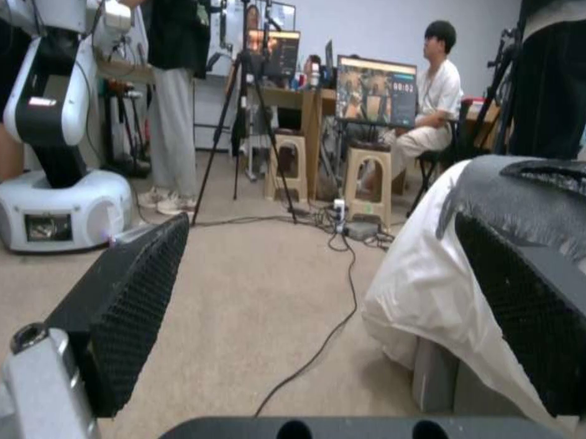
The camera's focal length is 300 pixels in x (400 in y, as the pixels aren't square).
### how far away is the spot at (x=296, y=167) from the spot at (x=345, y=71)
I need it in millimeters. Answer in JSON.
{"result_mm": 684}

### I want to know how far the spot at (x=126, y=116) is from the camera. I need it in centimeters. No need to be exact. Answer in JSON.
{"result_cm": 272}

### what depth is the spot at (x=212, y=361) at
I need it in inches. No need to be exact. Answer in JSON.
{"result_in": 35}

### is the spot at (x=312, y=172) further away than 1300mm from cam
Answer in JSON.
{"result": true}

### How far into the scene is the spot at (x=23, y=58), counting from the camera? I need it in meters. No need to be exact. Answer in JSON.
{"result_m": 1.42}

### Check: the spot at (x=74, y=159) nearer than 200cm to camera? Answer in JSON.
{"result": true}

